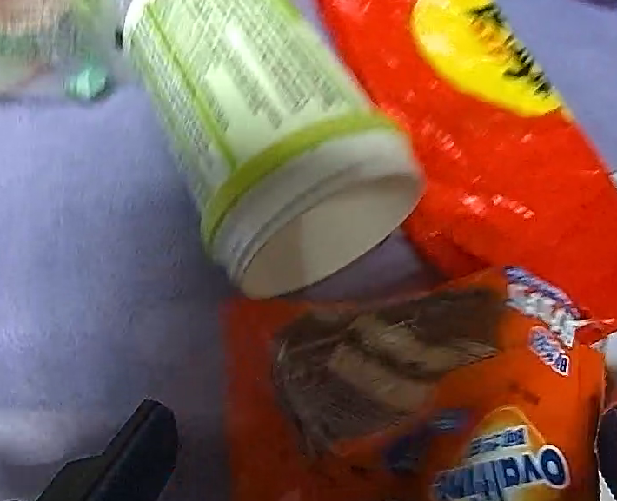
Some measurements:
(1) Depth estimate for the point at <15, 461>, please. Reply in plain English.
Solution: The point at <15, 461> has a depth from the camera of 11.6 centimeters.
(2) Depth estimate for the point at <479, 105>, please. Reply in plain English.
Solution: The point at <479, 105> has a depth from the camera of 17.8 centimeters.
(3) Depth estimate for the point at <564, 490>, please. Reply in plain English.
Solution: The point at <564, 490> has a depth from the camera of 9.1 centimeters.
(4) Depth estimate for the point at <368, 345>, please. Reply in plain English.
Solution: The point at <368, 345> has a depth from the camera of 10.4 centimeters.
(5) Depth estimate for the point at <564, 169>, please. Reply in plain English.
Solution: The point at <564, 169> has a depth from the camera of 16.4 centimeters.
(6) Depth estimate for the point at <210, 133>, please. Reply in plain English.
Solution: The point at <210, 133> has a depth from the camera of 11.4 centimeters.
